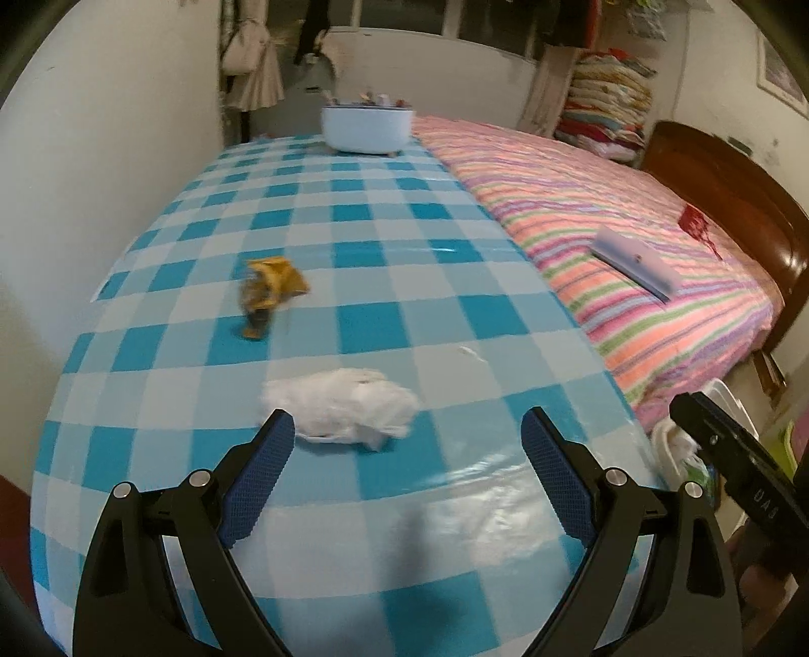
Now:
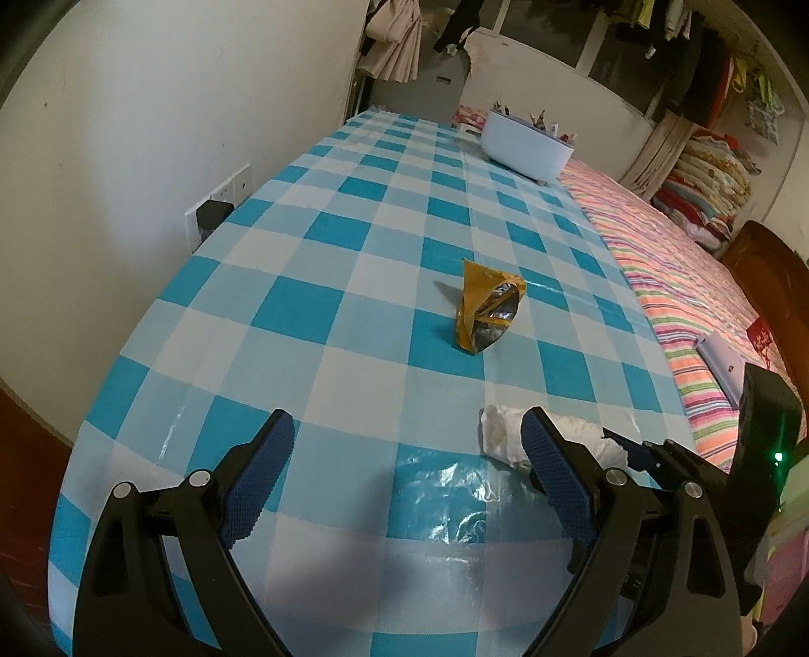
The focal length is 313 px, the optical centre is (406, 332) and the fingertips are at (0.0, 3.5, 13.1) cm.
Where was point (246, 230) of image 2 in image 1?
[110, 301]
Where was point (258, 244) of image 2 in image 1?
[116, 309]
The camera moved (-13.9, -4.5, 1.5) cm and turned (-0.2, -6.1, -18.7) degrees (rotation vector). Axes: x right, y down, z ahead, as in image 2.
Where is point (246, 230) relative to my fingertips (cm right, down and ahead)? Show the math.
In image 1: (110, 301)
Lens distortion: too large to triangulate
Estimated depth ≈ 26.2 cm
Right of the camera ≈ -15.5 cm
Down from the camera ≈ -9.8 cm
Offset = (right, down, depth) − fingertips = (-15.5, -9.8, 26.2) − (0.0, 3.5, 13.1) = (-15.5, -13.3, 13.1) cm
Would closing now pinch that exact spot? no
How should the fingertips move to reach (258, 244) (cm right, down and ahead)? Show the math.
In image 1: (116, 309)
Lens distortion: too large to triangulate
Estimated depth ≈ 25.2 cm
Right of the camera ≈ -13.4 cm
Down from the camera ≈ -8.0 cm
Offset = (right, down, depth) − fingertips = (-13.4, -8.0, 25.2) − (0.0, 3.5, 13.1) = (-13.4, -11.5, 12.1) cm
Would closing now pinch that exact spot? no
